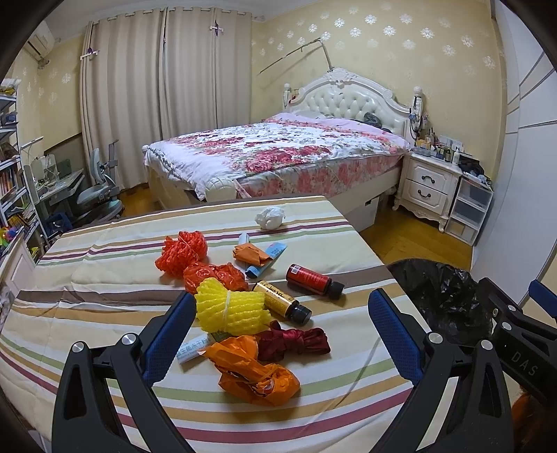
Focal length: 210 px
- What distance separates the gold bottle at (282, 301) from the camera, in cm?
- ~21.8 cm
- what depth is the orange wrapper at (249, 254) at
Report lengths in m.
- ~0.278 m
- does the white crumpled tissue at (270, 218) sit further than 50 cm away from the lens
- no
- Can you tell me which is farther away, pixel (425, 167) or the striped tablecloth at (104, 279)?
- pixel (425, 167)
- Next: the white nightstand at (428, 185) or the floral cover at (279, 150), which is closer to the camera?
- the floral cover
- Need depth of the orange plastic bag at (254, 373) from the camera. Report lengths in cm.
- ~13.0 cm
